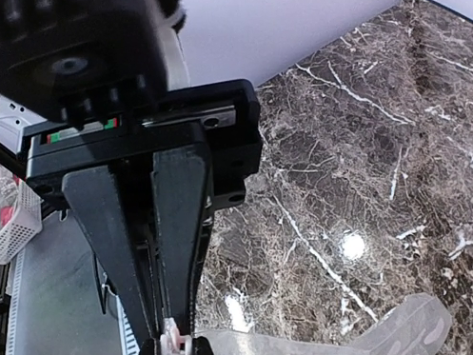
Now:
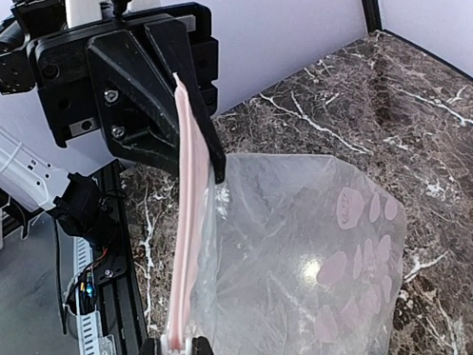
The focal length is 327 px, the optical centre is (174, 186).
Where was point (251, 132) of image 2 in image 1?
[289, 104]
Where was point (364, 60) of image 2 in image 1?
[400, 27]
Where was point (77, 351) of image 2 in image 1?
[117, 331]
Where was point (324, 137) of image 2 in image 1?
[364, 107]
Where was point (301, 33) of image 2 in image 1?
[334, 1]
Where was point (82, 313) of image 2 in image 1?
hidden
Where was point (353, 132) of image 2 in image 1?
[394, 102]
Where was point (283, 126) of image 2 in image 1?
[321, 96]
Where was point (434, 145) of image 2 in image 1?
out of view
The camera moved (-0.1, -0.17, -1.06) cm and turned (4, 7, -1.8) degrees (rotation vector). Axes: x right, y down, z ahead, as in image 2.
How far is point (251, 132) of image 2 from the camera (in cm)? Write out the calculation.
Match in image 1: (289, 104)
Lens distortion: too large to triangulate
Depth ≈ 59.5 cm
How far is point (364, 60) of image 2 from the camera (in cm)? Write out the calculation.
Match in image 1: (400, 27)
Lens distortion: too large to triangulate
Depth ≈ 56.5 cm
